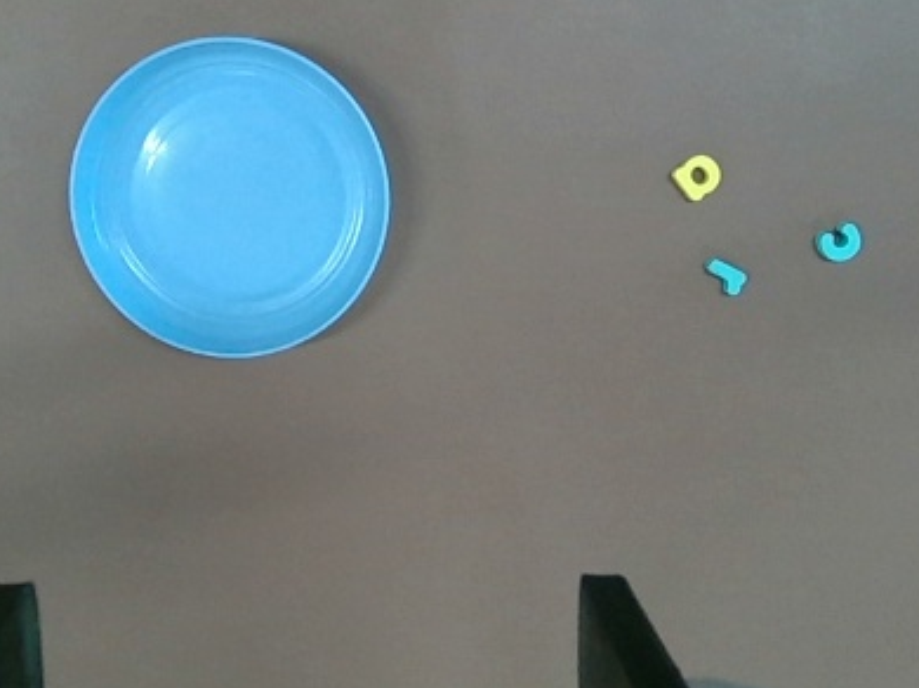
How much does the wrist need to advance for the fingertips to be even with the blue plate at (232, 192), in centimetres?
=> around 42.2cm
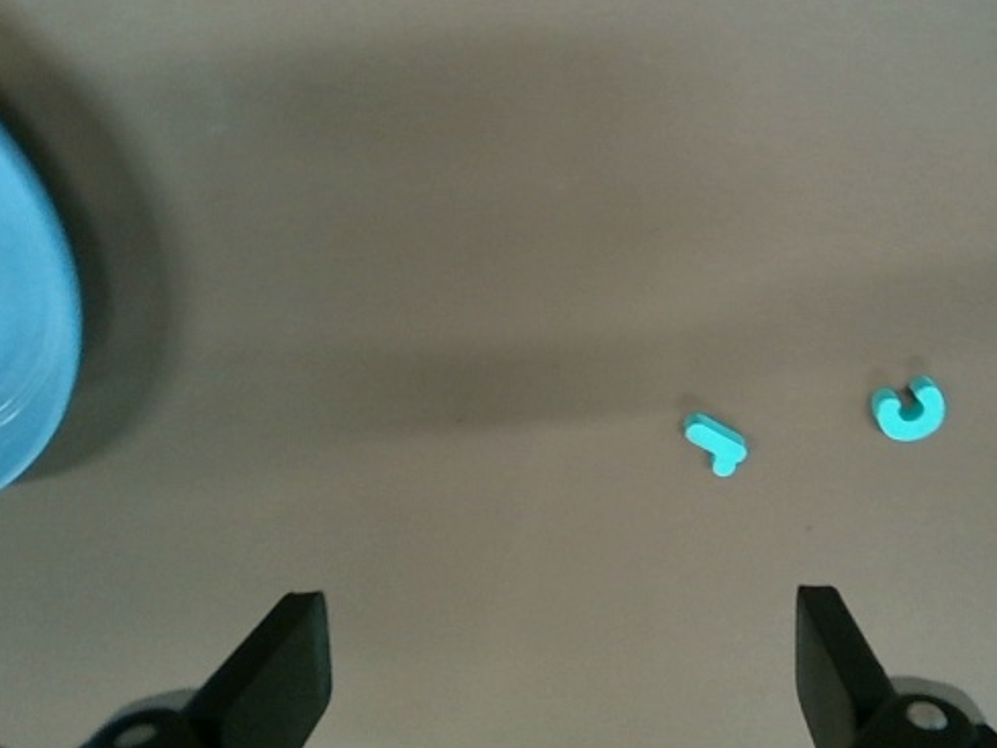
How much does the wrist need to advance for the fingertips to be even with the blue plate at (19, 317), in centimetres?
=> around 11.1cm
